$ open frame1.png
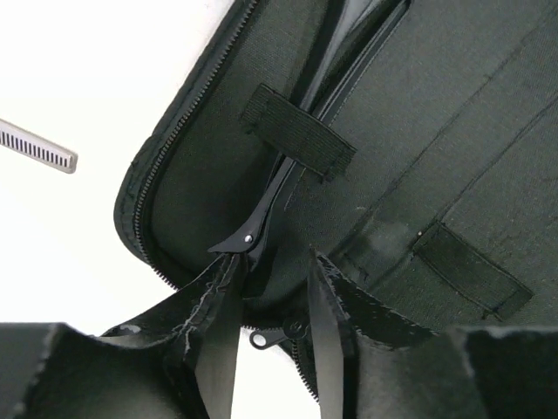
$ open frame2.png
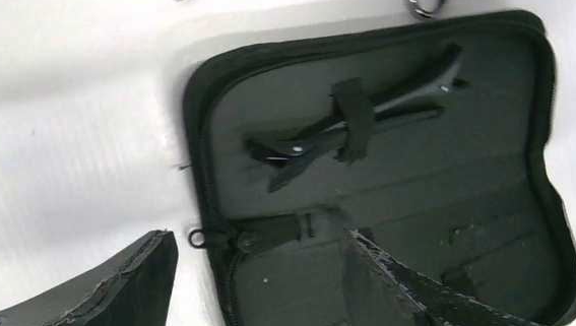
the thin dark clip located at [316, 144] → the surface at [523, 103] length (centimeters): 15
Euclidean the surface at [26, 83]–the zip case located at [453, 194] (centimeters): 24
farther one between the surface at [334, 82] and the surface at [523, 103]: surface at [523, 103]
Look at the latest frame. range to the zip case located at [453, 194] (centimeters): 27
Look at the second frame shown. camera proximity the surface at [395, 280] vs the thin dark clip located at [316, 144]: surface at [395, 280]
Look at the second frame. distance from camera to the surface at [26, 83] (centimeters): 20
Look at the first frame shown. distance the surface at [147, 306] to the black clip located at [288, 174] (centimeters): 10
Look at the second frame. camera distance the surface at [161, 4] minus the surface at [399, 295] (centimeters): 13
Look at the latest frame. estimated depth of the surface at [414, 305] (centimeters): 8
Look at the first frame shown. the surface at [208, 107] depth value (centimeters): 15
